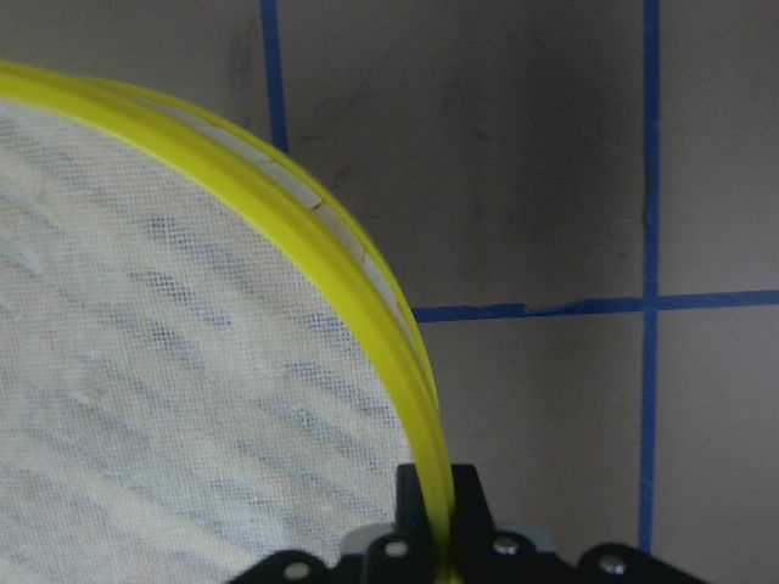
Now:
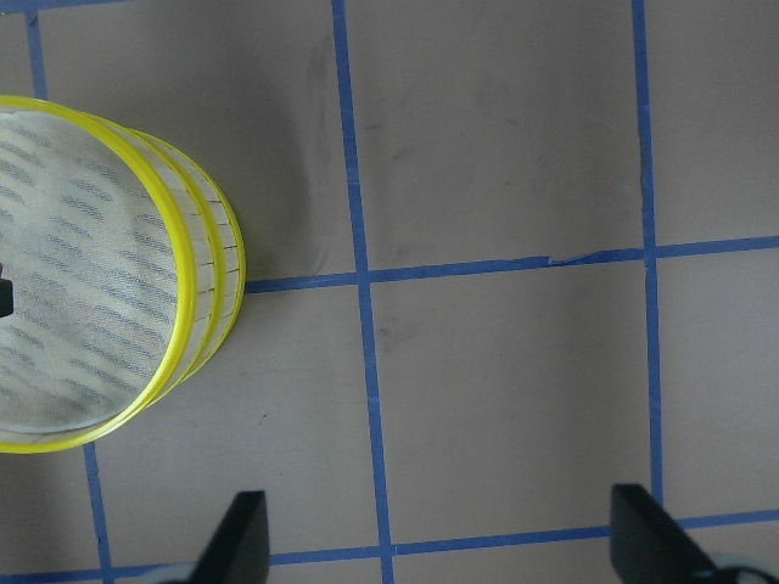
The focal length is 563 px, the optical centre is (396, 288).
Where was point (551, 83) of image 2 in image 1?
[537, 88]
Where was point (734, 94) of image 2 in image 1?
[768, 109]
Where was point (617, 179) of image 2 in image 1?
[614, 212]
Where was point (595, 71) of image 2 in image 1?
[593, 74]
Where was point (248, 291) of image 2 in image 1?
hidden
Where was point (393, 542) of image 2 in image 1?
out of view
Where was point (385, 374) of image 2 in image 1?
hidden
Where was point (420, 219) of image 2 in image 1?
hidden
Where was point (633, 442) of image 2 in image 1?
[617, 525]
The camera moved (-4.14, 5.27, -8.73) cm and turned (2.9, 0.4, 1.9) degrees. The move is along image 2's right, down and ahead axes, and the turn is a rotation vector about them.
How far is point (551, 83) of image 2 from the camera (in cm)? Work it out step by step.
Match in image 1: (537, 88)
Lens distortion: small
Without the rotation = (537, 88) rotated by (-2.9, -0.4, -1.9) degrees = (524, 115)
Parallax in y = 115 - 83 = 32 px
Pixels from centre = 115 - 288 = -173 px
Depth = (focal length · move down - pixels from centre · move ahead) / parallax = (563 · 5.27 - (-173) · (-8.73)) / 32 = (2967.01 - 1510.29) / 32 = 1456.72 / 32 = 45.5 cm
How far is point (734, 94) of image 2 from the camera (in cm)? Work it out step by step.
Match in image 1: (768, 109)
Lens distortion: small
Without the rotation = (768, 109) rotated by (-2.9, -0.4, -1.9) degrees = (751, 129)
Parallax in y = 129 - 94 = 35 px
Pixels from centre = 129 - 288 = -159 px
Depth = (focal length · move down - pixels from centre · move ahead) / parallax = (563 · 5.27 - (-159) · (-8.73)) / 35 = (2967.01 - 1388.07) / 35 = 1578.94 / 35 = 45.1 cm
